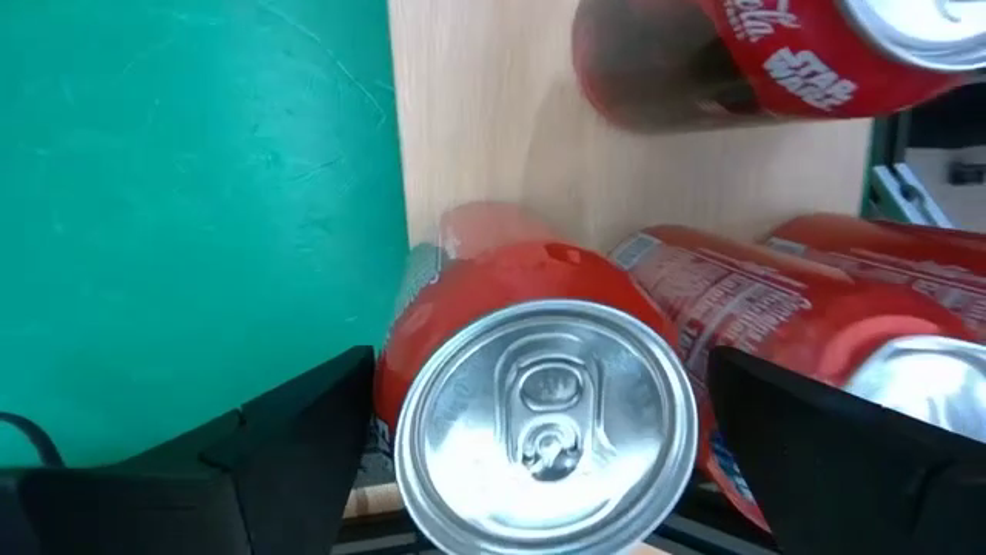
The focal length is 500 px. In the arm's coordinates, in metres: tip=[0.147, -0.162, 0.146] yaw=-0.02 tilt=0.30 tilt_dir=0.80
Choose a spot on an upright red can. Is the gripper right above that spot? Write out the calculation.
Upright red can: at (538, 409)
Going straight down, the gripper lands at: (543, 369)
Error right in the image ≈ -0.008 m
Error up in the image ≈ 0.001 m
Image right, in the arm's axes = (cos(yaw), sin(yaw)) = (cos(-0.02), sin(-0.02)) = (1.000, -0.020)
Image up, in the arm's axes = (-sin(yaw), cos(yaw)) = (0.020, 1.000)
Move = error right × image right + error up × image up = -0.008 × (1.000, -0.020) + 0.001 × (0.020, 1.000) = (-0.008, 0.001) m
Target = tip + move = (0.147, -0.162) + (-0.008, 0.001) = (0.139, -0.161) m
Distance to move = √((-0.008)² + 0.001²) = 0.008 m
Lined up (within 0.02 m)? 0.008 < 0.02, so yes
